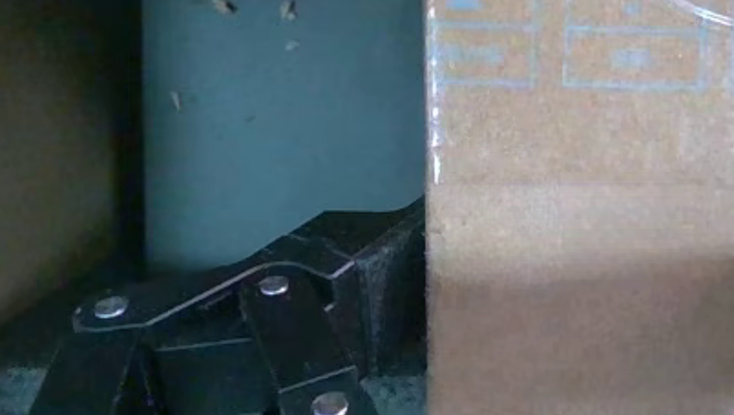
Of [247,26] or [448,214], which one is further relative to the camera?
[247,26]

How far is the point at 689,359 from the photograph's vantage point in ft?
0.412

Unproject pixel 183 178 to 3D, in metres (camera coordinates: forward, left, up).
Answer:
(0.453, 0.095, 0.017)

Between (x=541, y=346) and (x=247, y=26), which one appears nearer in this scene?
(x=541, y=346)

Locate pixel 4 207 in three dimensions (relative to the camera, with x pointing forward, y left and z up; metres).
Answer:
(0.413, 0.166, 0.001)

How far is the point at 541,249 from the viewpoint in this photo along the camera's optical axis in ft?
0.409

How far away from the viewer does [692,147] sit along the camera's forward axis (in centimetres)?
11.7

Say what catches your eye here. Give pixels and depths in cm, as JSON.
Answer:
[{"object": "taped cardboard box", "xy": [596, 68], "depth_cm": 11.6}]

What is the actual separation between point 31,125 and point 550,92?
363mm

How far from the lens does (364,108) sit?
0.433 metres

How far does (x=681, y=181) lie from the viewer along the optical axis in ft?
0.390

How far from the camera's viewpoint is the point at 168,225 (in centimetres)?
46.2

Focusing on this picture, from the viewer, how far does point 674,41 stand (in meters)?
0.113

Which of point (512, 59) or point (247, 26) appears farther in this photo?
point (247, 26)

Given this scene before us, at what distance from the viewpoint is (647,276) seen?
12.3 cm

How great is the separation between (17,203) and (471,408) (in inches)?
13.57

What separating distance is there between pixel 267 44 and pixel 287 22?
0.016 metres
